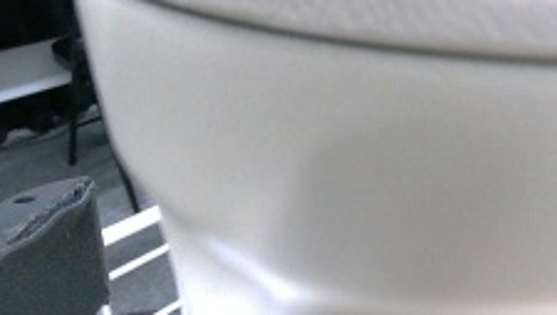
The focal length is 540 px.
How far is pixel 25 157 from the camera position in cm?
197.2

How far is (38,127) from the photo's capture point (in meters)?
2.057

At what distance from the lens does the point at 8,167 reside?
1.920 metres

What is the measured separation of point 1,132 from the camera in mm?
1986

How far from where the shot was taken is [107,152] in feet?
6.579

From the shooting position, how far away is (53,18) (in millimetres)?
1807

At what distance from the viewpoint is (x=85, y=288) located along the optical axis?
0.087 meters

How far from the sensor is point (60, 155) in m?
1.986

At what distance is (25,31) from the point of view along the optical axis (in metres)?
1.801
